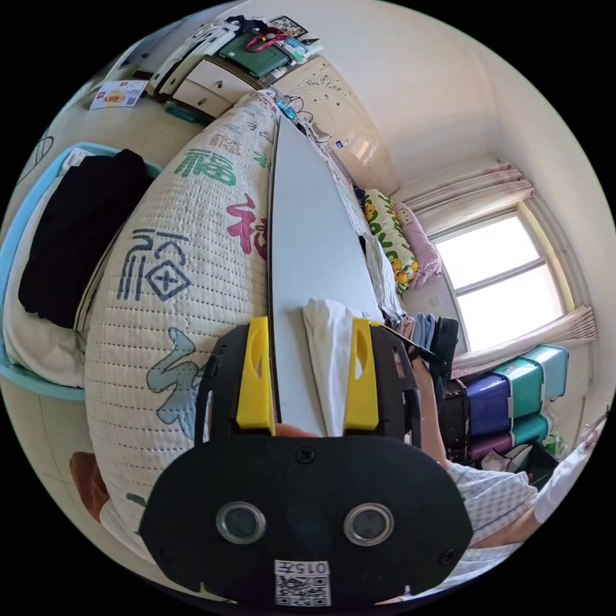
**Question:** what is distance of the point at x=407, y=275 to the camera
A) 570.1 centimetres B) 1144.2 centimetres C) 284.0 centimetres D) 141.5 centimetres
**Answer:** D

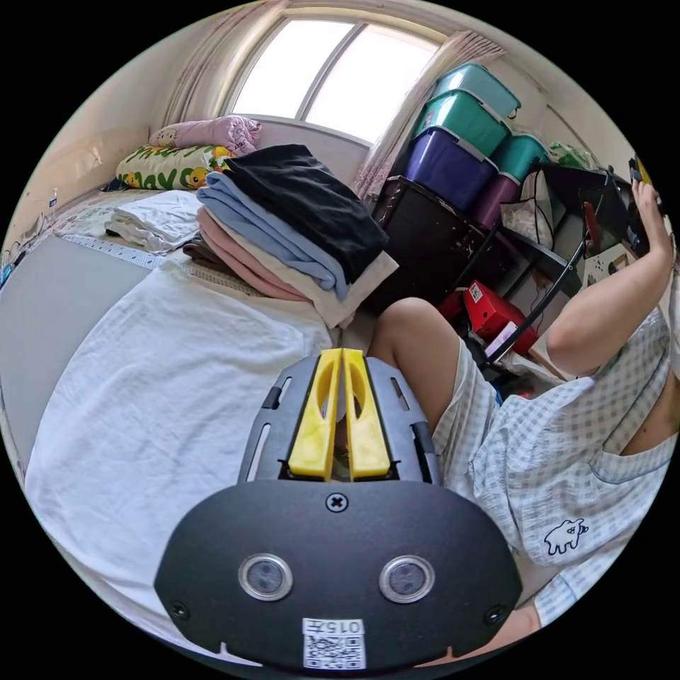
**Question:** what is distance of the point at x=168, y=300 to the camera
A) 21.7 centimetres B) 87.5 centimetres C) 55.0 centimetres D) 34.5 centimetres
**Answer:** A

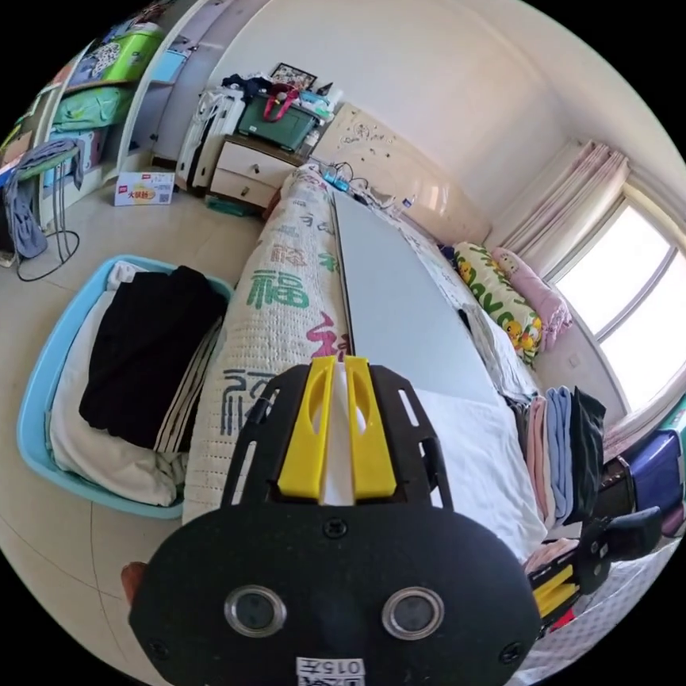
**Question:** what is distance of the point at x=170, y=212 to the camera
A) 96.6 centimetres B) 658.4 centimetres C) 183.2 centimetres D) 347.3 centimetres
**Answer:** A

